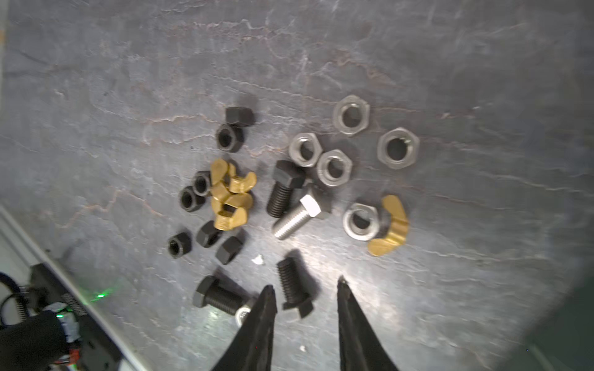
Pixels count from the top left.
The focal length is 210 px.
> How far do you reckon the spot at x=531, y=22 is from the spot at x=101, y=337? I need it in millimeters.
510
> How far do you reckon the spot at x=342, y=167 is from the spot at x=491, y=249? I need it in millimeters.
103
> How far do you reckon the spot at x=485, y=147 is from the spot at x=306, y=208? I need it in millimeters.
116
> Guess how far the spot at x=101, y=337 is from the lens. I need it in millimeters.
280
